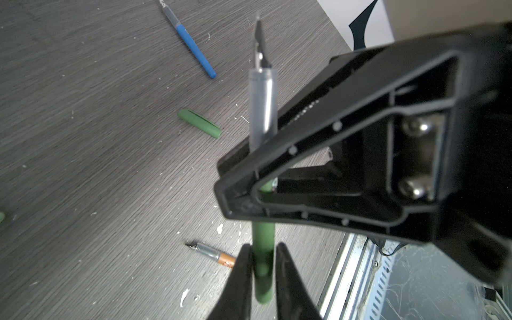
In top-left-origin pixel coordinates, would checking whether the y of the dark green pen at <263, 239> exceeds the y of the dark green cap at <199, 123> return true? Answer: yes
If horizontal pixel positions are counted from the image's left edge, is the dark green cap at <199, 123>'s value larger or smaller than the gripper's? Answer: smaller
